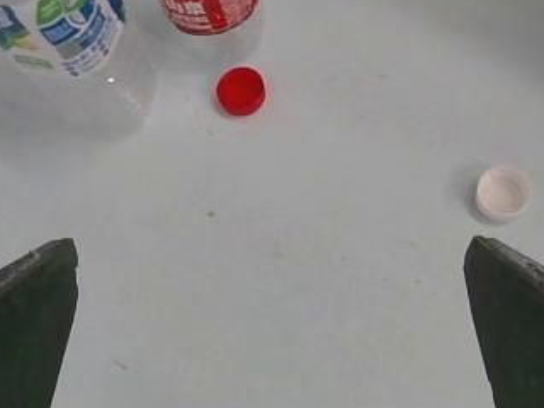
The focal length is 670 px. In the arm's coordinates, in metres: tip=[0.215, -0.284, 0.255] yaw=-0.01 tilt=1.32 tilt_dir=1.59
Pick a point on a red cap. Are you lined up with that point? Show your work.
Red cap: pixel (242, 89)
Where the gripper would land, going straight down: (333, 390)
Offset right in the image ≈ -0.052 m
Offset up in the image ≈ 0.190 m
Image right, in the arm's axes = (cos(yaw), sin(yaw)) = (cos(-0.01), sin(-0.01)) = (1.000, -0.010)
Image up, in the arm's axes = (-sin(yaw), cos(yaw)) = (0.010, 1.000)
Move = offset right × image right + offset up × image up = -0.052 × (1.000, -0.010) + 0.190 × (0.010, 1.000) = (-0.050, 0.191) m
Target = tip + move = (0.215, -0.284) + (-0.050, 0.191) = (0.165, -0.093) m
Length of the move = √((-0.050)² + 0.191²) = 0.197 m
Lined up (within 0.02 m)? 0.197 ≥ 0.02, so no
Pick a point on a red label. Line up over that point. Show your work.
Red label: pixel (211, 9)
Where the gripper would land, going straight down: (333, 390)
Offset right in the image ≈ -0.059 m
Offset up in the image ≈ 0.208 m
Image right, in the arm's axes = (cos(yaw), sin(yaw)) = (cos(-0.01), sin(-0.01)) = (1.000, -0.010)
Image up, in the arm's axes = (-sin(yaw), cos(yaw)) = (0.010, 1.000)
Move = offset right × image right + offset up × image up = -0.059 × (1.000, -0.010) + 0.208 × (0.010, 1.000) = (-0.057, 0.209) m
Target = tip + move = (0.215, -0.284) + (-0.057, 0.209) = (0.158, -0.075) m
Length of the move = √((-0.057)² + 0.209²) = 0.217 m
Lined up before the move (within 0.02 m)? 0.217 ≥ 0.02, so no
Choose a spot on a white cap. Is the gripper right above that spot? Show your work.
White cap: pixel (502, 196)
Where the gripper would land, going straight down: (333, 390)
Offset right in the image ≈ 0.106 m
Offset up in the image ≈ 0.107 m
Image right, in the arm's axes = (cos(yaw), sin(yaw)) = (cos(-0.01), sin(-0.01)) = (1.000, -0.010)
Image up, in the arm's axes = (-sin(yaw), cos(yaw)) = (0.010, 1.000)
Move = offset right × image right + offset up × image up = 0.106 × (1.000, -0.010) + 0.107 × (0.010, 1.000) = (0.107, 0.106) m
Target = tip + move = (0.215, -0.284) + (0.107, 0.106) = (0.322, -0.178) m
Length of the move = √(0.107² + 0.106²) = 0.151 m
Lined up (within 0.02 m)? 0.151 ≥ 0.02, so no
